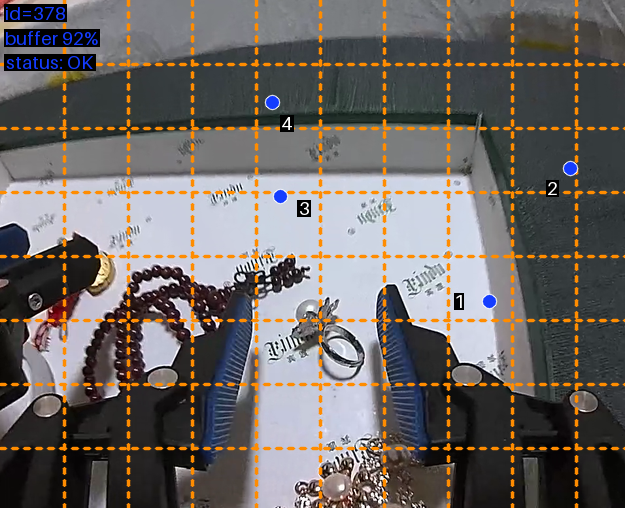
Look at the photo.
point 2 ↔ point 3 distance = 16.3 centimetres
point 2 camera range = 18.9 centimetres
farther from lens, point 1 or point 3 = Point 3
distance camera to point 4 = 28.4 centimetres
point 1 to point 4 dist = 21.5 centimetres
